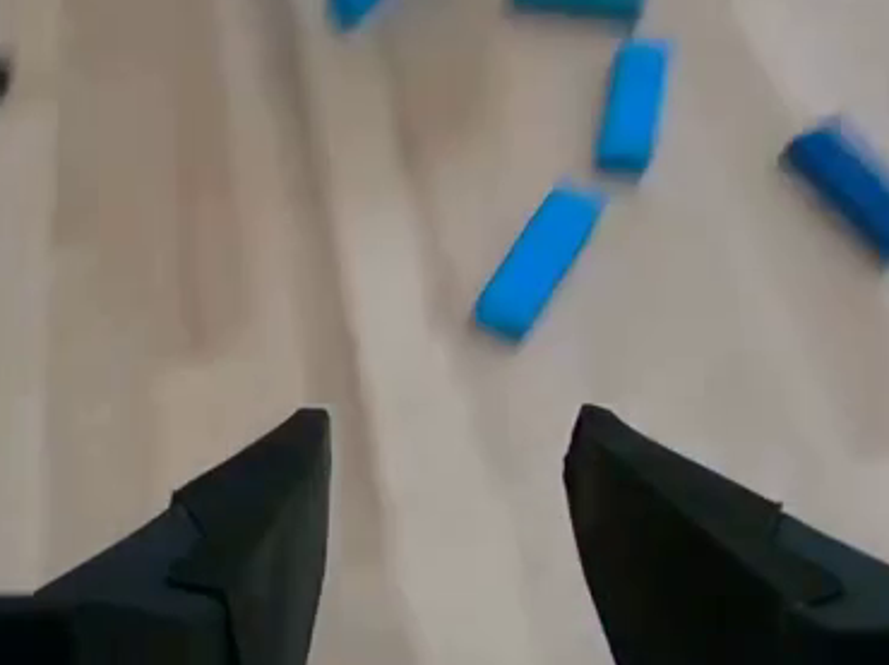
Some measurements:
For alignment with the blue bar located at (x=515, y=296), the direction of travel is right.
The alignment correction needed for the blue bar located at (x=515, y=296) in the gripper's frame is 47 mm to the right and 60 mm down.
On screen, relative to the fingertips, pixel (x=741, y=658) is lower.
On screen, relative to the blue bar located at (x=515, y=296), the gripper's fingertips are lower.
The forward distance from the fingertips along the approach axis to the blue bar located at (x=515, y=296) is 220 mm.
